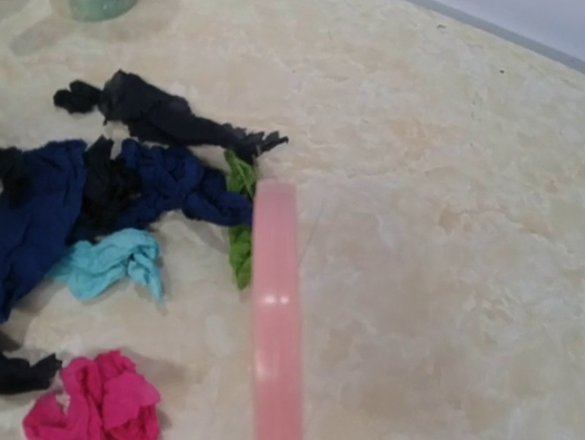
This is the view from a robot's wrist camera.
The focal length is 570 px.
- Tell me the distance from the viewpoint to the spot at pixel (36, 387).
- 277 mm
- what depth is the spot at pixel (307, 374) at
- 327 mm
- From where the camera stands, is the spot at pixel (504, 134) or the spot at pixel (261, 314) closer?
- the spot at pixel (261, 314)
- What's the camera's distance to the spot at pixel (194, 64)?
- 426 mm
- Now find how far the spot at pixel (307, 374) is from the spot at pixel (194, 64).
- 248 mm
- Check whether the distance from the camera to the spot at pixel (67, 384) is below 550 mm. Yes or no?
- yes
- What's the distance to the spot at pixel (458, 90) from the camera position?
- 480 mm
